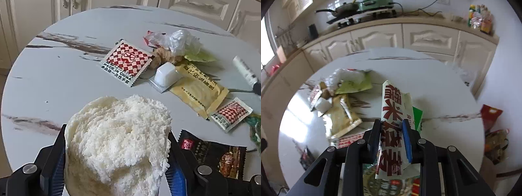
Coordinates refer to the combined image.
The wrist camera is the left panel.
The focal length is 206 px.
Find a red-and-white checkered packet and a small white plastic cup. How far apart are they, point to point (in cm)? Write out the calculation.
Red-and-white checkered packet: at (128, 63), depth ≈ 38.7 cm
Small white plastic cup: at (165, 74), depth ≈ 35.7 cm
Gap in the image plane ≈ 6.7 cm
Depth gap = 38.7 - 35.7 = 3.0 cm
Distance = √(gap in the image plane² + depth gap²) = √(6.7² + 3.0²) = 7.3 cm
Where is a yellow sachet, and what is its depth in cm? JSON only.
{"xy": [199, 91], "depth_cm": 35.5}
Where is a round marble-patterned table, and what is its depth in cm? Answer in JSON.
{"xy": [37, 93], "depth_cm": 32.3}
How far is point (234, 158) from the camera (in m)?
0.25
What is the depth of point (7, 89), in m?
0.32
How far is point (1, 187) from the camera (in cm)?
6.7
